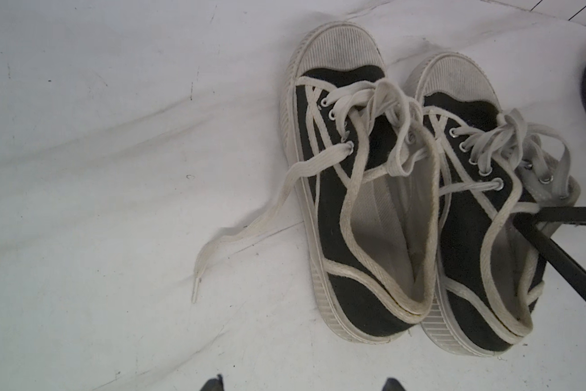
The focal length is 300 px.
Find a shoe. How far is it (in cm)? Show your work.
Pixel: (507, 177)
Edges: (489, 82), (506, 349)
Size in pixels = √((506 − 489)² + (349 − 82)²) = 268 px
Actual size ≈ 22.6 cm
Depth = focal length × actual size ÷ size in pixels = 300 × 22.6 ÷ 268 = 25.3 cm
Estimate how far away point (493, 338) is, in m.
0.22
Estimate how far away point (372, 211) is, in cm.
23.5
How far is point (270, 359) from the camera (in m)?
0.23
